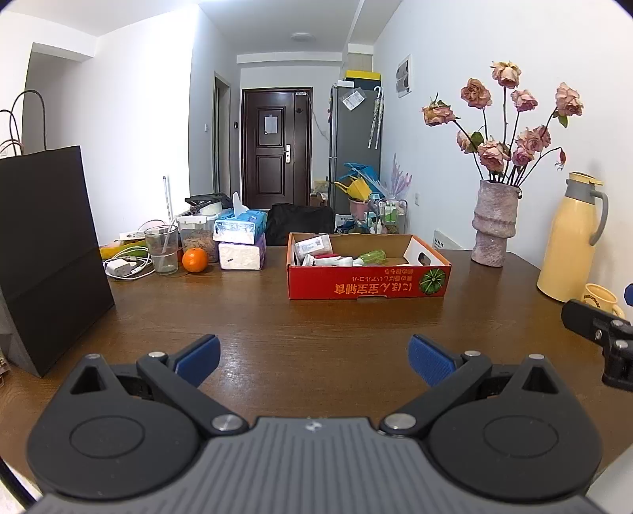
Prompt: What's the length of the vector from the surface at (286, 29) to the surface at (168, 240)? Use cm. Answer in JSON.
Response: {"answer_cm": 371}

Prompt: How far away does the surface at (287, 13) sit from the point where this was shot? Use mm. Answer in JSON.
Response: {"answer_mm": 2428}

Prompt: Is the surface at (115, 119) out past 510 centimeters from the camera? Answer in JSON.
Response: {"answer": false}

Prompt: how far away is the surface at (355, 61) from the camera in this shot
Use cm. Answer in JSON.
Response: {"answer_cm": 321}

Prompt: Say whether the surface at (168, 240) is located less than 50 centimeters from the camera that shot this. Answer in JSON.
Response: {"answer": false}

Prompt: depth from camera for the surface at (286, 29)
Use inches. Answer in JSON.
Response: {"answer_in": 114}

